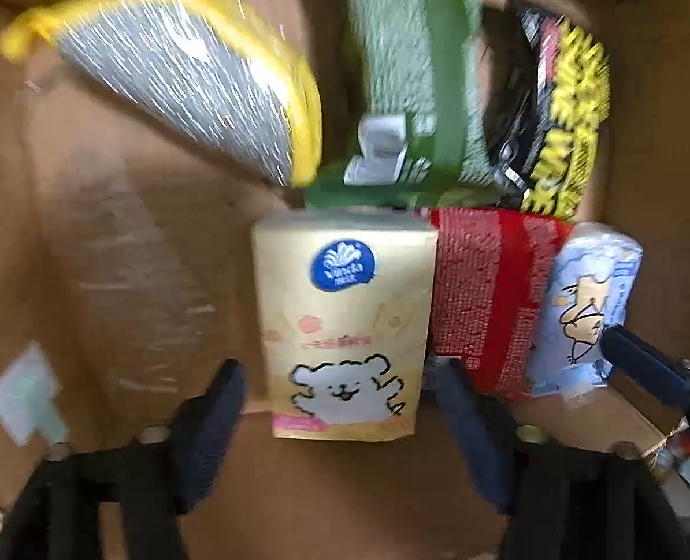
In the real scene, the yellow tissue pack at (344, 328) and the green pack at (407, 85) are separated by 9.2 centimeters, point to point.
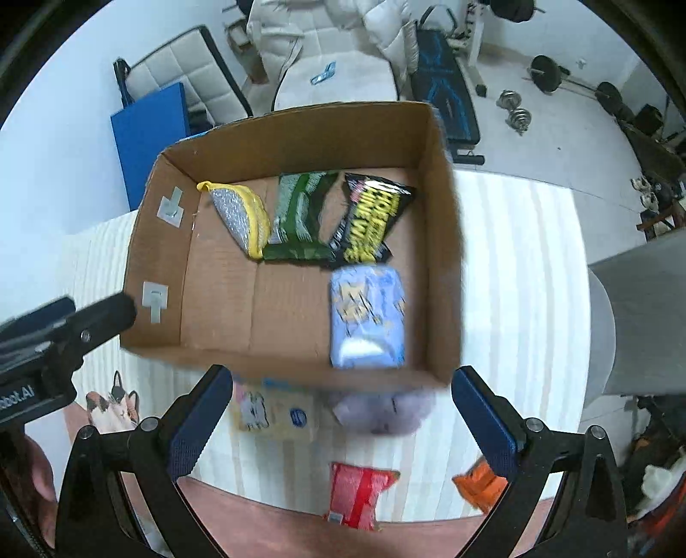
In the real scene, the spot at (310, 451) and the orange pack at (478, 483) are separated by 20.8 centimeters, point to point.
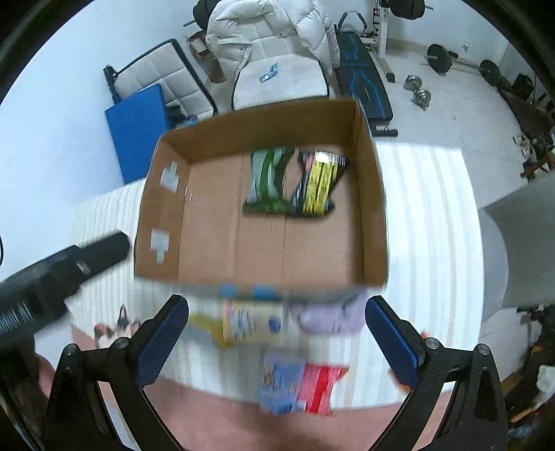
In the real scene, the green packet at (269, 180) and the spot at (171, 311) are separated by 24.5 centimeters, point to point.
